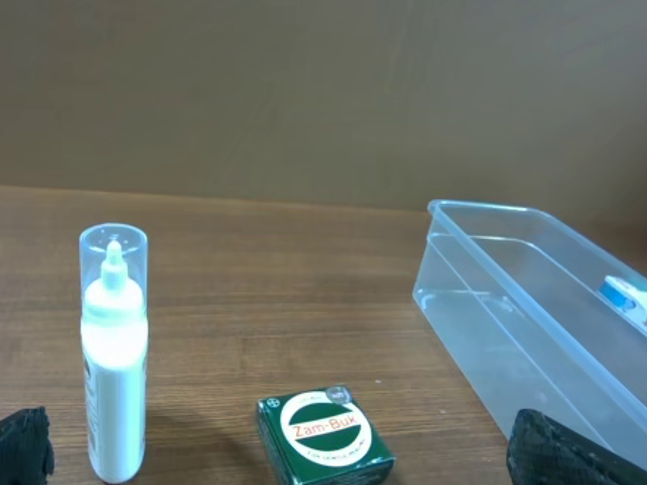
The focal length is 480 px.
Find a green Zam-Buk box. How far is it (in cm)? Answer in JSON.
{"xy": [332, 459], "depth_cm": 26.8}
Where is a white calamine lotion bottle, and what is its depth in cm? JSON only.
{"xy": [113, 242], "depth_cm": 21.2}
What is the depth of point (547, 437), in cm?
8.2
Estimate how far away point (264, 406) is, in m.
0.293
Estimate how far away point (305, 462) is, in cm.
26.4
